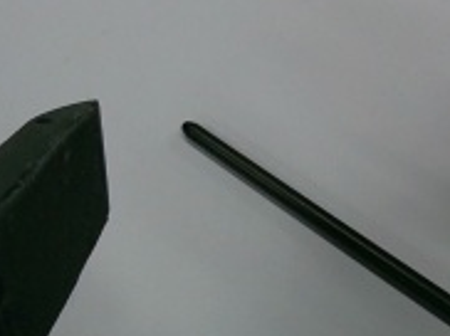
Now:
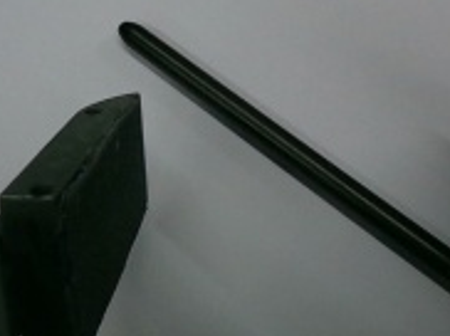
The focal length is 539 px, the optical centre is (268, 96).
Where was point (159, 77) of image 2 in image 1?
[215, 164]
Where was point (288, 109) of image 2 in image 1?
[312, 186]
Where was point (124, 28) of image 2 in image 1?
[186, 126]
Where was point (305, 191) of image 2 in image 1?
[328, 247]
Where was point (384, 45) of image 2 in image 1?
[383, 135]
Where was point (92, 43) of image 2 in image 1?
[159, 139]
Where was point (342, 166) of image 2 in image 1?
[355, 227]
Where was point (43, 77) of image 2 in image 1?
[128, 167]
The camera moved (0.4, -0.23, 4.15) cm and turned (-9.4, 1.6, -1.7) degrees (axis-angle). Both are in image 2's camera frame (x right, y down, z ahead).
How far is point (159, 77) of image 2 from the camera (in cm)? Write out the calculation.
Same point in image 1: (215, 164)
Lens distortion: small
Corrected for the turn = (215, 164) rotated by (9.4, -1.6, 1.7) degrees = (199, 73)
Parallax in x = 199 - 159 = 40 px
Pixels from centre = 199 - 268 = -69 px
Depth = (focal length · move right - pixels from centre · move ahead) / parallax = (539 · 0.4 - (-69) · 4.15) / 40 = (215.6 - (-286.35)) / 40 = 501.95 / 40 = 12.5 cm
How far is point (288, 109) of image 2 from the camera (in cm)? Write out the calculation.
Same point in image 1: (312, 186)
Lens distortion: small
Corrected for the turn = (312, 186) rotated by (9.4, -1.6, 1.7) degrees = (295, 98)
Parallax in y = 98 - 109 = -11 px
Pixels from centre = 98 - 96 = 2 px
Depth = (focal length · move down - pixels from centre · move ahead) / parallax = (539 · (-0.23) - 2 · 4.15) / (-11) = (-123.97 - 8.3) / (-11) = -132.27 / (-11) = 12.0 cm
